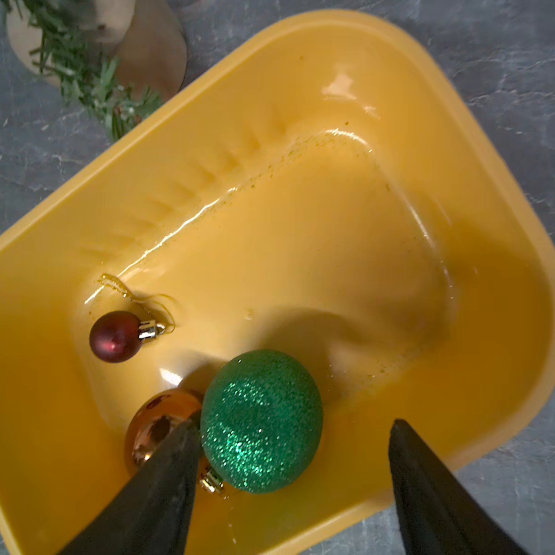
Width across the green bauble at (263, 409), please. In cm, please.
My estimate is 5.4 centimetres.

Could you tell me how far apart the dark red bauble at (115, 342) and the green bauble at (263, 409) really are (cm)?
Roughly 10.0 centimetres.

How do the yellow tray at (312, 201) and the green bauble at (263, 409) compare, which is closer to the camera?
The green bauble, by the look of it.

